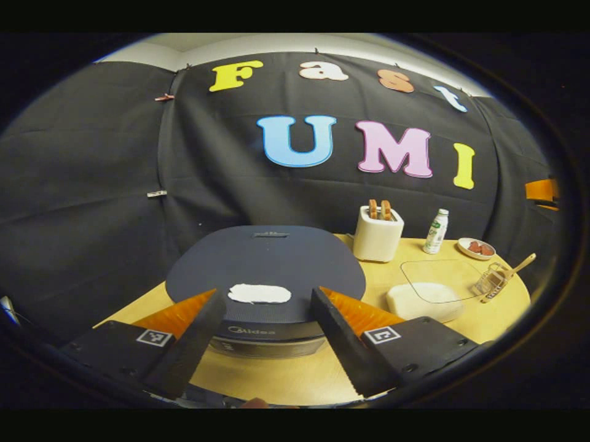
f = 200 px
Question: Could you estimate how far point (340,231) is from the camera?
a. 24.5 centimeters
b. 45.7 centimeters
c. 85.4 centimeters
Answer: c

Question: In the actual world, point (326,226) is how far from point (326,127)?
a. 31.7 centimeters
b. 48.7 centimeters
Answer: b

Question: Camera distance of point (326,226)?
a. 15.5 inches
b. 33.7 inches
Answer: b

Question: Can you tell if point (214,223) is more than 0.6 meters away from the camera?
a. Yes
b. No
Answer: a

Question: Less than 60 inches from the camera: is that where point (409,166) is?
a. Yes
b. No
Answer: a

